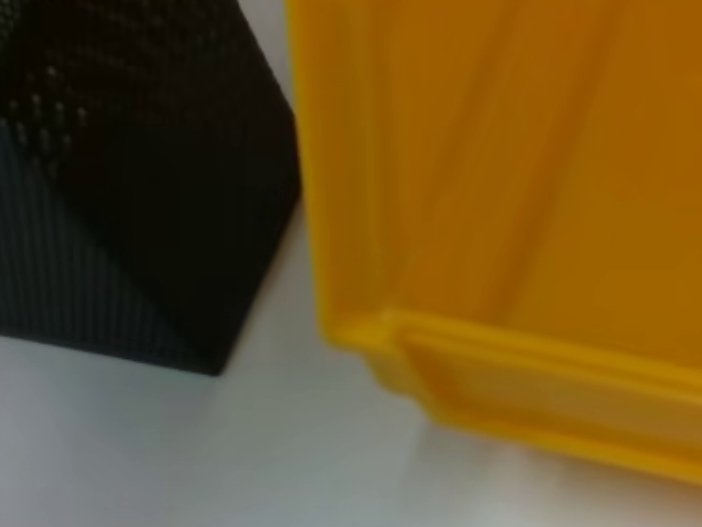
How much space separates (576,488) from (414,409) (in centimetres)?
4.3

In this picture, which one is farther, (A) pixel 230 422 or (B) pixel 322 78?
(A) pixel 230 422

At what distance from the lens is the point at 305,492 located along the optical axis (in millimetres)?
262

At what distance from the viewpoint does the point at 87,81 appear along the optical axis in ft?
0.739

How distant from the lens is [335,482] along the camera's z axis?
0.261 m

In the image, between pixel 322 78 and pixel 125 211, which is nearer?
pixel 322 78

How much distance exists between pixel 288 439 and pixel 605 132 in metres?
0.110

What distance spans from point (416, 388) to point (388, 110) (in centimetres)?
5.7

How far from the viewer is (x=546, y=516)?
0.795 ft

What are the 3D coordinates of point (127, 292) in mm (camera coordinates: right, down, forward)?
(-49, 7, 258)

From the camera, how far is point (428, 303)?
23.0 cm

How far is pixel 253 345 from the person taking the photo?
0.947 ft

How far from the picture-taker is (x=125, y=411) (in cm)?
28.9

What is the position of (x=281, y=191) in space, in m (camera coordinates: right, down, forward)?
(-0.018, -0.018, 0.296)

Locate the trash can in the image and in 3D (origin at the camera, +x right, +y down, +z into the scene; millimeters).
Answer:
[680,168], at (80, -23, 276)

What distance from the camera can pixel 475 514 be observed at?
0.247 m

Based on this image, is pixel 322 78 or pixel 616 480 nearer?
pixel 322 78

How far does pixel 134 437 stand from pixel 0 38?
11.1 centimetres
